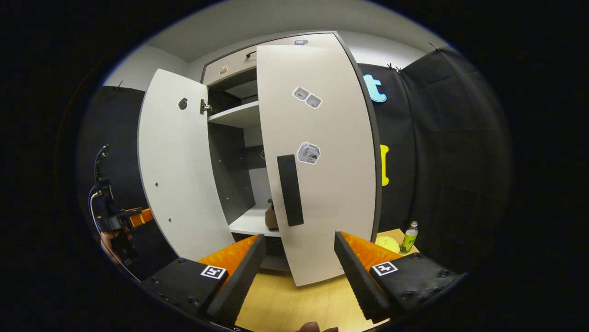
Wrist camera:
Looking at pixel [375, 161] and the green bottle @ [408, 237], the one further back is the green bottle @ [408, 237].
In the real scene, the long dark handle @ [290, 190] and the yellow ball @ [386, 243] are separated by 62 centimetres, point to point.
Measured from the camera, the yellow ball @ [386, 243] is 53 centimetres away.
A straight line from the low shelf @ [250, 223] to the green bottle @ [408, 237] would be 71 centimetres long.
